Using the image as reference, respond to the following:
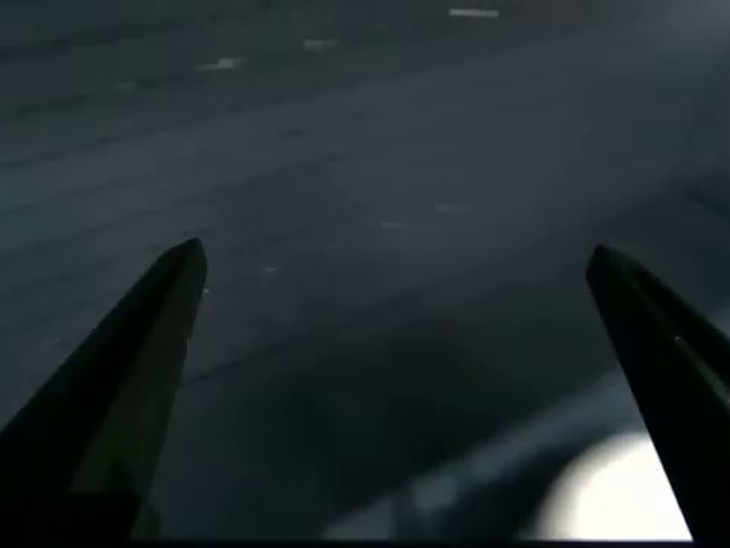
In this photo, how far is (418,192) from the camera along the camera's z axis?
423 mm

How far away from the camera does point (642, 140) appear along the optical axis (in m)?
0.526

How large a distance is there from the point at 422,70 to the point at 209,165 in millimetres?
167

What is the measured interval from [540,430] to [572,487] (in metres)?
0.044

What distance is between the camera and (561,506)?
0.327m

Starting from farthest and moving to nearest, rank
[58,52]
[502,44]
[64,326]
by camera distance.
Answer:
1. [502,44]
2. [64,326]
3. [58,52]

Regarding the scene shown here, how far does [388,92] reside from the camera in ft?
1.188

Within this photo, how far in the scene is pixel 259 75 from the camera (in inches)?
12.30

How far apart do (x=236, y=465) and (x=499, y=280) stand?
0.285m

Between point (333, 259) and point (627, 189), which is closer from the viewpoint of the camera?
point (333, 259)

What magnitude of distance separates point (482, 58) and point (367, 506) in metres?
0.336

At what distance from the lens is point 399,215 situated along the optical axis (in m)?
0.425

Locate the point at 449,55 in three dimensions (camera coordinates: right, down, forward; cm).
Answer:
(6.2, -16.0, 36.9)

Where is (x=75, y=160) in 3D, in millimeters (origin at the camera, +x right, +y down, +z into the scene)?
(-164, -64, 285)

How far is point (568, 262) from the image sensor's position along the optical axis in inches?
19.61

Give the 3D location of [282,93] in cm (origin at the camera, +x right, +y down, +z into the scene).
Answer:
(-5.3, -11.7, 32.6)

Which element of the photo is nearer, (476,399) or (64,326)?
(64,326)

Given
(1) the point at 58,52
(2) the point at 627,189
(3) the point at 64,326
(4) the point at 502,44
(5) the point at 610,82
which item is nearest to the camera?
(1) the point at 58,52

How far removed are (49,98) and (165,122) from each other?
2.31 inches

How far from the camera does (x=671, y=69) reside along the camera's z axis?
1.582ft

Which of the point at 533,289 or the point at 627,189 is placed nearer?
the point at 533,289

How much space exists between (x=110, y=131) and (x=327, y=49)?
0.143 m

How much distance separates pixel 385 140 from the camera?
381 mm
